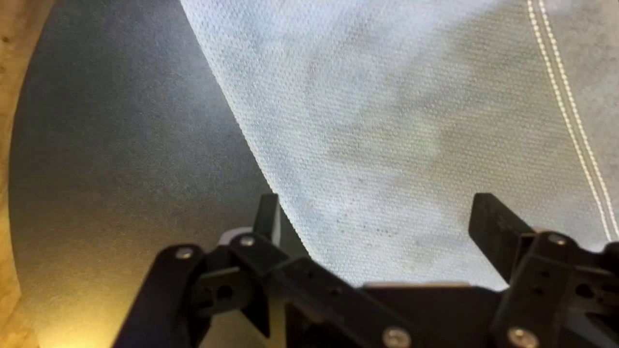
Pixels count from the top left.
* **foreground pick, the surface at (297,329) vs the surface at (172,109):** surface at (297,329)
* **the surface at (94,267) camera distance (centimetres):** 40.1
* **straight-line distance the surface at (274,116) to the surface at (94,267) (centimetres):** 27.2
